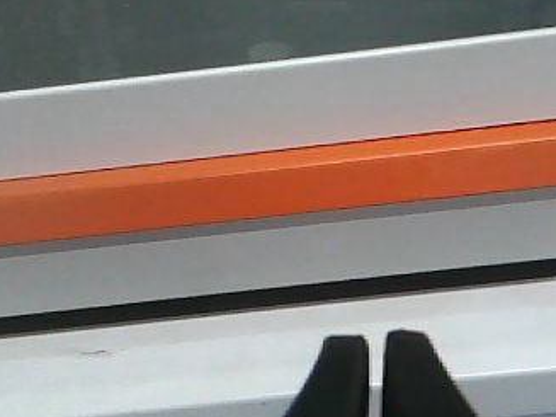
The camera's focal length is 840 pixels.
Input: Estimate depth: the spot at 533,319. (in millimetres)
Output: 350 millimetres
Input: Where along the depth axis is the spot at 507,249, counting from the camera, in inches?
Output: 14.5 inches
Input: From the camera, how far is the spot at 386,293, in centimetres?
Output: 39.2 centimetres
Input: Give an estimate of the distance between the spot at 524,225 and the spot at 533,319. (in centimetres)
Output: 4.1 centimetres
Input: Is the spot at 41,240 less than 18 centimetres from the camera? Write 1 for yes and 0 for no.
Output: 0
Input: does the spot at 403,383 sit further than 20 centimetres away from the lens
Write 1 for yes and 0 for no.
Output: 0
